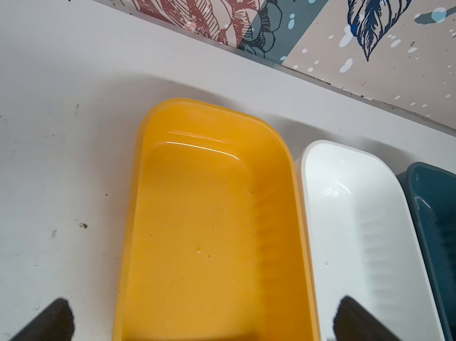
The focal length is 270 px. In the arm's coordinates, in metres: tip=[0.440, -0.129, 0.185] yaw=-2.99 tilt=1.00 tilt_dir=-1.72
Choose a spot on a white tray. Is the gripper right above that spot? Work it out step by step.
White tray: at (366, 254)
Spot straight below the gripper: (121, 303)
Error right in the picture: about 0.304 m
Error up in the picture: about 0.051 m
Picture right, in the arm's axes = (cos(yaw), sin(yaw)) = (cos(-2.99), sin(-2.99)) = (-0.989, -0.151)
Picture up, in the arm's axes = (-sin(yaw), cos(yaw)) = (0.151, -0.989)
Move = error right * picture right + error up * picture up = 0.304 * (-0.989, -0.151) + 0.051 * (0.151, -0.989) = (-0.293, -0.096) m
New position = tip + move = (0.440, -0.129) + (-0.293, -0.096) = (0.147, -0.225) m
Length of the move = sqrt((-0.293)^2 + (-0.096)^2) = 0.308 m
Lined up (within 0.02 m)? 0.308 >= 0.02, so no
